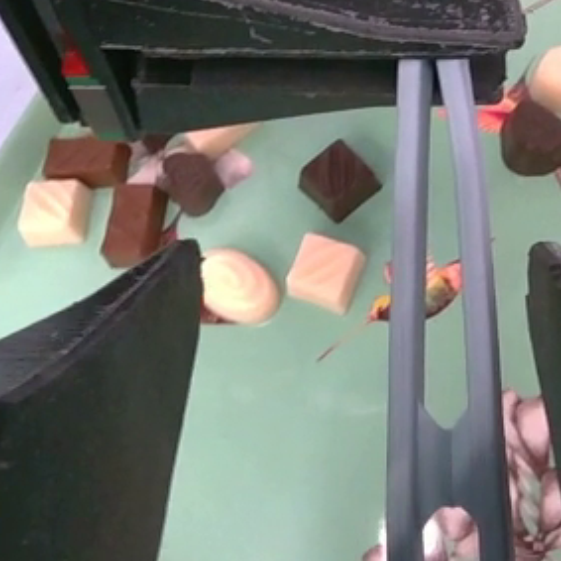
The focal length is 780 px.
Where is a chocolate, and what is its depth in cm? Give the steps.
Location: (334, 179)
Endpoints: (315, 158), (361, 205)
Size in pixels = √((361 − 315)² + (205 − 158)²) = 66 px
True size ≈ 2.8 cm
Depth = focal length × true size ÷ size in pixels = 780 × 2.8 ÷ 66 = 33.1 cm
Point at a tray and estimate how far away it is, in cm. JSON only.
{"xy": [272, 530], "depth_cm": 27.8}
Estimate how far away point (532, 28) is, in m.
0.367
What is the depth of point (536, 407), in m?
0.288
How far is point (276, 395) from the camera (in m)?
0.300
